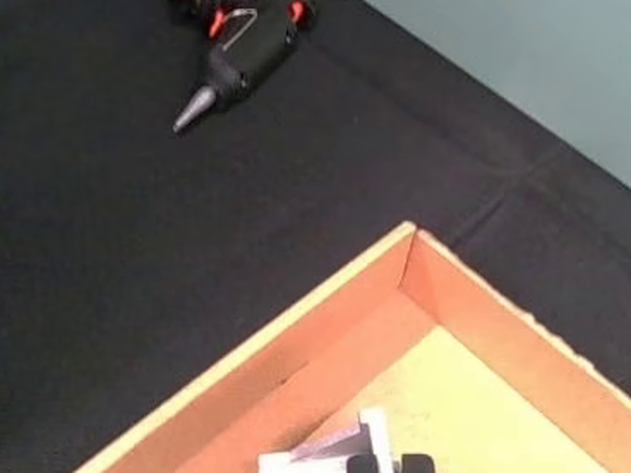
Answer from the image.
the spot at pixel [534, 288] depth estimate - 296 millimeters.
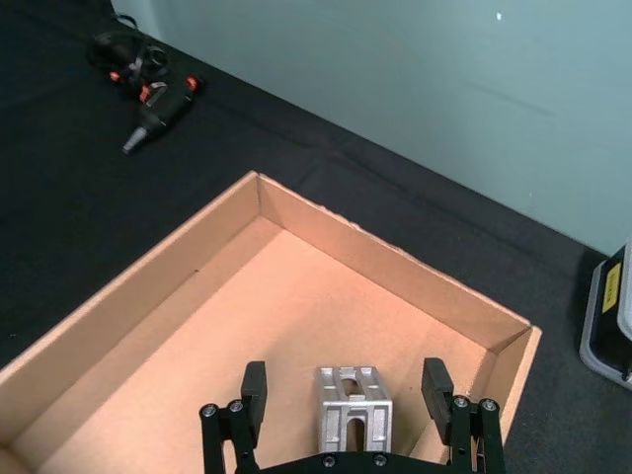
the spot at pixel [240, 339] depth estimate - 233 millimeters.
